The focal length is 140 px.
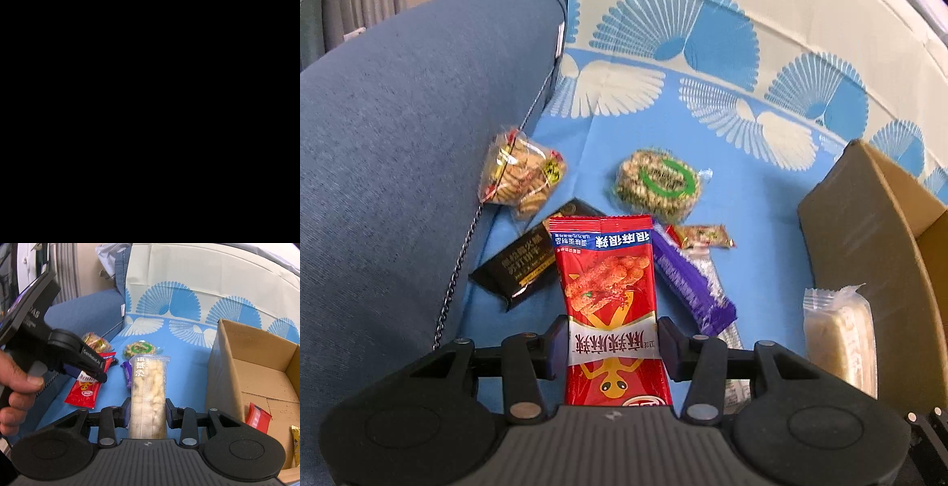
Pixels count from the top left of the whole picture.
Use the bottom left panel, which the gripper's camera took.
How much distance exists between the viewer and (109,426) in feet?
0.228

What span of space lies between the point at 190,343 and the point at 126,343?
0.219m

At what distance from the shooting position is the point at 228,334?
30.9 cm

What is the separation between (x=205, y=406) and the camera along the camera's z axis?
25.4 cm

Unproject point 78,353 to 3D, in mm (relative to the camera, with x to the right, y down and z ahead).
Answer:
(-75, -16, 134)

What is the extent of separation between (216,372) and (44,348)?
0.250m

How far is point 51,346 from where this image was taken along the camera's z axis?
0.114 metres

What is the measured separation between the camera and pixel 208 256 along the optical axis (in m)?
0.402

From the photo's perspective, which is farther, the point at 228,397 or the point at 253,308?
the point at 253,308

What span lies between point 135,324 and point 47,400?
1.528 feet

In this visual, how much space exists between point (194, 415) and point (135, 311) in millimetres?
582

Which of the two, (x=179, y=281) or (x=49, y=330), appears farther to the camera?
(x=179, y=281)

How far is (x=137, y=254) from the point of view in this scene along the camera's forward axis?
46.9 cm

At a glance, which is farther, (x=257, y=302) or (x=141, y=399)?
(x=257, y=302)

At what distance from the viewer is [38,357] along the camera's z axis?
0.121 m

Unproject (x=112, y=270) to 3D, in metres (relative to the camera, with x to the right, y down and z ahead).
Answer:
(-0.176, -0.469, 0.537)

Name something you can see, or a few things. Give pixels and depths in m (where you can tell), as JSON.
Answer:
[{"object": "red packet", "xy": [257, 416], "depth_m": 0.168}, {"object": "open cardboard box", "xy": [249, 372], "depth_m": 0.294}, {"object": "clear pale rice-cake pack", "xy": [149, 391]}]

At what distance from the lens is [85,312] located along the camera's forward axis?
0.352 m
